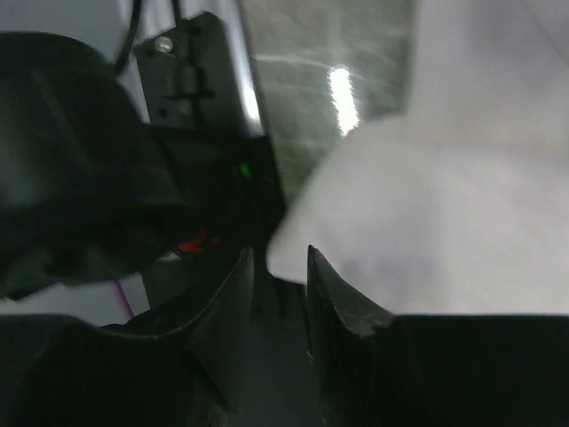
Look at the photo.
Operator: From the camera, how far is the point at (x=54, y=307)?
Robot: Roughly 0.316 metres.
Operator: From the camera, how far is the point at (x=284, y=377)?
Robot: Roughly 0.237 metres.
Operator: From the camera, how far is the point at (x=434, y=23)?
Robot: Roughly 0.175 metres.
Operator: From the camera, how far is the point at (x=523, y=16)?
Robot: Roughly 0.160 metres.
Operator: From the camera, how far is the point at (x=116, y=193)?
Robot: Roughly 0.111 metres.
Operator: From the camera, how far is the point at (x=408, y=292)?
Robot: Roughly 0.199 metres.
